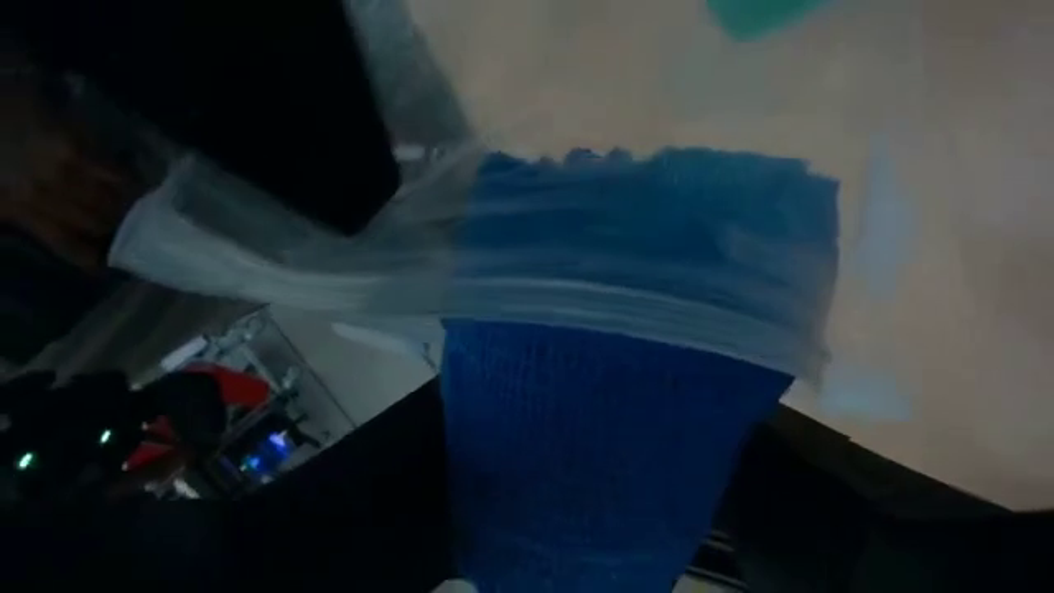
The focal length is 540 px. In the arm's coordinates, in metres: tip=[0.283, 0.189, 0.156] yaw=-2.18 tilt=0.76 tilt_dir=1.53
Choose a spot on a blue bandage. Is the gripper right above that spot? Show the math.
Blue bandage: at (620, 410)
Spot straight below the gripper: (821, 129)
Gap right in the image ≈ 0.016 m, after correcting for the viewing angle (in raw pixels, the point is left of the landing spot)
Gap up in the image ≈ 0.027 m, after correcting for the viewing angle (in raw pixels, the point is below the landing spot)
Image right, in the arm's axes = (cos(yaw), sin(yaw)) = (cos(-2.18), sin(-2.18)) = (-0.572, -0.820)
Image up, in the arm's axes = (-sin(yaw), cos(yaw)) = (0.820, -0.572)
Move = gap right * image right + gap up * image up = 0.016 * (-0.572, -0.820) + 0.027 * (0.820, -0.572) = (0.013, -0.029) m
Target = tip + move = (0.283, 0.189) + (0.013, -0.029) = (0.296, 0.160) m
Distance to move = sqrt(0.013^2 + (-0.029)^2) = 0.032 m
Lined up (within 0.02 m)? 0.032 >= 0.02, so no
